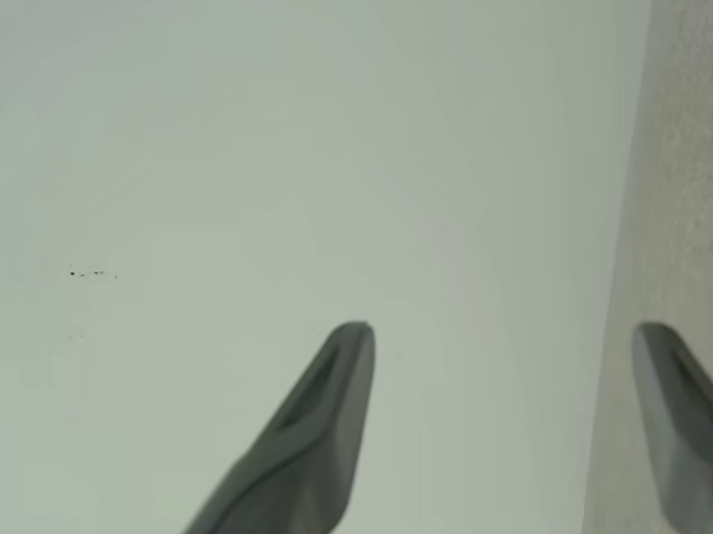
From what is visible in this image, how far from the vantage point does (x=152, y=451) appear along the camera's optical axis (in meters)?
0.774

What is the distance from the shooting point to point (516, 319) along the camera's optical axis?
2.181ft

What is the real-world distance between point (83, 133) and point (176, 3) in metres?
0.140

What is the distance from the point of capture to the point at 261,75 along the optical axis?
1.967ft

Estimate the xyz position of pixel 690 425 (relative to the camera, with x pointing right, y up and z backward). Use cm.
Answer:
(4.2, -2.0, -7.5)

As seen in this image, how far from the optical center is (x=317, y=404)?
92mm

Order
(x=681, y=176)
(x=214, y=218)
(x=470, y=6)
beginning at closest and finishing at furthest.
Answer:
(x=681, y=176) → (x=470, y=6) → (x=214, y=218)

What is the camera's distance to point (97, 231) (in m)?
0.661

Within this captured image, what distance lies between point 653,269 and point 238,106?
416mm

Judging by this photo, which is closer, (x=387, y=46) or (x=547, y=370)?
(x=387, y=46)

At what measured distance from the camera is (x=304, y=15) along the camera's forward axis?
1.898 feet

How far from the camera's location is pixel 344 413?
0.301 ft

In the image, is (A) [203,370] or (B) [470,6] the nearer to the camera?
(B) [470,6]

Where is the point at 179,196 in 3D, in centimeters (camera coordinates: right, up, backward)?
(-15.6, 6.3, -64.2)

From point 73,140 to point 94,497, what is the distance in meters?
0.409

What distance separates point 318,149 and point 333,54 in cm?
8.3

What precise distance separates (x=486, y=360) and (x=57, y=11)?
49.4 cm

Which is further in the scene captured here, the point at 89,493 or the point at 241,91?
the point at 89,493

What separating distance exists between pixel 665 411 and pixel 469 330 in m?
0.602

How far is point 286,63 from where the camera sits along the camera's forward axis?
594 mm

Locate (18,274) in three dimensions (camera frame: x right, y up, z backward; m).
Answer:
(-0.309, -0.008, -0.680)

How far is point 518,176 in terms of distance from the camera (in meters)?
0.610

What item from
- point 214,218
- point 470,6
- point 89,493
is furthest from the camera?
point 89,493
